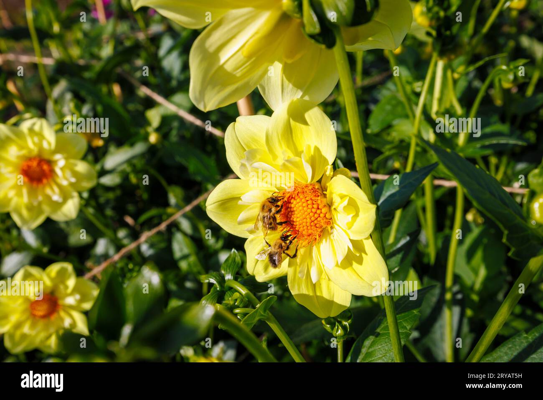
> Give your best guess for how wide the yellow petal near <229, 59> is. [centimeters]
2.2 centimeters
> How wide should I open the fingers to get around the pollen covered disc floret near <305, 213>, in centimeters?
1.8 centimeters
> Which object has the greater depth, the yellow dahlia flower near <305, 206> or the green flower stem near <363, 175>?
The yellow dahlia flower
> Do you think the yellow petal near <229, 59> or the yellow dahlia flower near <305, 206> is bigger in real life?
The yellow dahlia flower
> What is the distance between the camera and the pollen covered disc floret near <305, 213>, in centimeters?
23.6 centimeters
